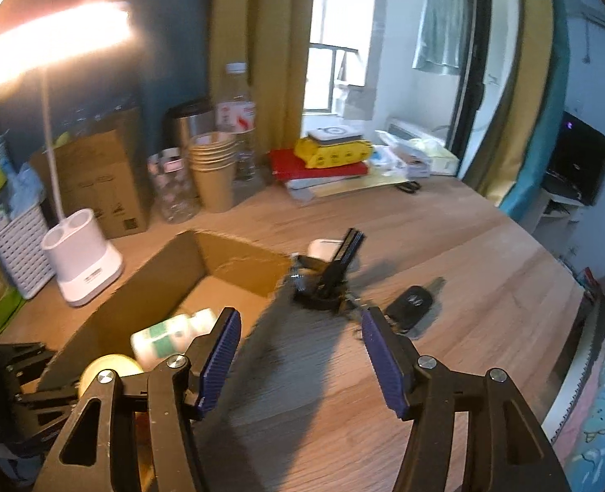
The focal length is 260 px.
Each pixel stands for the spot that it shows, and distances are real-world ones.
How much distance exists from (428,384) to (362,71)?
2.392 m

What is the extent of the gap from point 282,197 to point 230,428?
353 millimetres

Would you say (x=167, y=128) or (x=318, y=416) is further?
(x=167, y=128)

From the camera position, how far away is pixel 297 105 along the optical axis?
1.458 feet

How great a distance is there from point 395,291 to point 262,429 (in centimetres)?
20.5

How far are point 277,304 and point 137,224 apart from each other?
10.86 inches

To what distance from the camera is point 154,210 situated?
39.0 cm

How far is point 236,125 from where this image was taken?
0.374 meters

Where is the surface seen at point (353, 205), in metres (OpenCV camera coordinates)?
(0.085, -0.068, 0.419)

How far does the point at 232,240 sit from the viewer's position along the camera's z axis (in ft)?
0.791

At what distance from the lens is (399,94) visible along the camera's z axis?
2.028 m

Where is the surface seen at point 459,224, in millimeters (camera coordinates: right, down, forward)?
(276, -37, 393)

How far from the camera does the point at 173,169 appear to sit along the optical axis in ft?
1.010

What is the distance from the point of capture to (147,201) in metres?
0.363

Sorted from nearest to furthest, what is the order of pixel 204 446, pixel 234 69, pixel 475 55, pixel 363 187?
pixel 204 446, pixel 234 69, pixel 363 187, pixel 475 55

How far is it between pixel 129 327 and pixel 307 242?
0.793 ft

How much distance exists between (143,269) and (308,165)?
0.316 m

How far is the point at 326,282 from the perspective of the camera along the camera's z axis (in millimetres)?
257

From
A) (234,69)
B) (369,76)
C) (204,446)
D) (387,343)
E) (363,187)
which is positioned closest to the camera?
(387,343)

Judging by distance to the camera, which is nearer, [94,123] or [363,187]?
[94,123]

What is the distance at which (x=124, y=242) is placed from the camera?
32.4 centimetres

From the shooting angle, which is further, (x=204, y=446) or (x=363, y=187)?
(x=363, y=187)

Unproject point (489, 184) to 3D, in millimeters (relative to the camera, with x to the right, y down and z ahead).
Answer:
(791, -258, 856)
